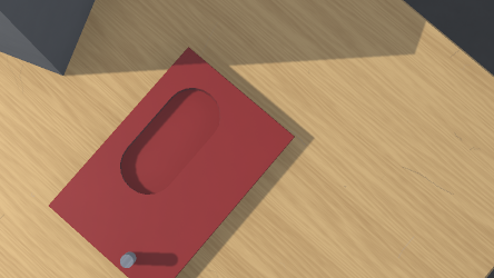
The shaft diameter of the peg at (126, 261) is 0.9 centimetres.
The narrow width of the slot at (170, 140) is 3.9 centimetres.
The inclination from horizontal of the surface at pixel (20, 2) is 90°.
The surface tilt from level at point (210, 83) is 0°.
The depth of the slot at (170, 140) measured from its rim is 0.9 centimetres.
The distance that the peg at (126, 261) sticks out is 2.5 centimetres.
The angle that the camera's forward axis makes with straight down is 7°.
